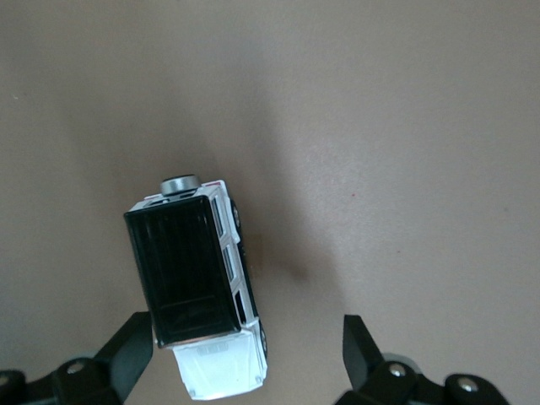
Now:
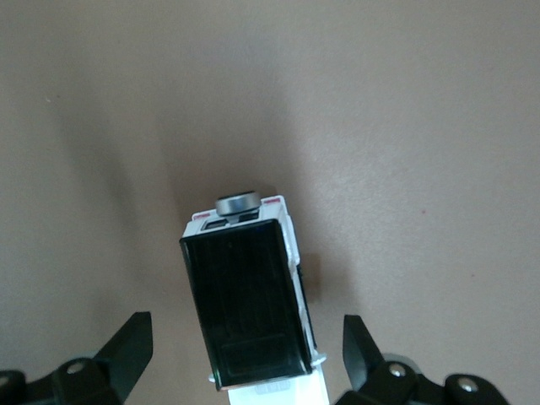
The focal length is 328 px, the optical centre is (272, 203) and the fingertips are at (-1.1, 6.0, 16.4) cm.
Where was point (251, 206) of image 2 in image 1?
[190, 187]
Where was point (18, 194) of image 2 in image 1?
out of view
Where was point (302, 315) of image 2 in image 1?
[237, 282]
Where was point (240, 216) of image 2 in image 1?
[180, 196]
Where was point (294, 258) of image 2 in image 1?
[230, 234]
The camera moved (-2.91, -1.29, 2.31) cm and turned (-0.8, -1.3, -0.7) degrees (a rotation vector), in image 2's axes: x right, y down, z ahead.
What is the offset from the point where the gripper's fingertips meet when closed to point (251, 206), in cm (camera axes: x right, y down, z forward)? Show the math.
Match in image 1: (190, 187)
Lens distortion: small
With the camera's turn undone = (190, 187) rotated by (0.8, 1.3, 0.7) degrees = (198, 182)
Parallax in x = 198 − 251 = -53 px
Pixels from centre = 198 − 272 = -74 px
Depth = (focal length × move right − pixels from centre × move ahead) ÷ parallax = (328 × (-2.91) − (-74) × 2.31) ÷ (-53) = (-954.48 − (-170.94)) ÷ (-53) = -783.54 ÷ (-53) = 14.8 cm
Right of the camera = (x − centre x) × depth ÷ focal length = (251 − 272) × 14.8 ÷ 328 = -0.9 cm
Down from the camera = (y − centre y) × depth ÷ focal length = (206 − 203) × 14.8 ÷ 328 = 0.1 cm
Offset = (right, down, depth) − fingertips = (-0.9, 0.1, 14.8) − (-1.1, 6.0, 16.4) = (0.2, -5.9, -1.6) cm
Between the fingers? no
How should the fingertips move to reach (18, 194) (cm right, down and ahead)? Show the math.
Match in image 1: out of view, so can't triangulate
Depth ≈ 18.6 cm
Right of the camera ≈ -14.6 cm
Down from the camera ≈ -0.5 cm
Offset = (right, down, depth) − fingertips = (-14.6, -0.5, 18.6) − (-1.1, 6.0, 16.4) = (-13.5, -6.5, 2.2) cm
Between the fingers? no
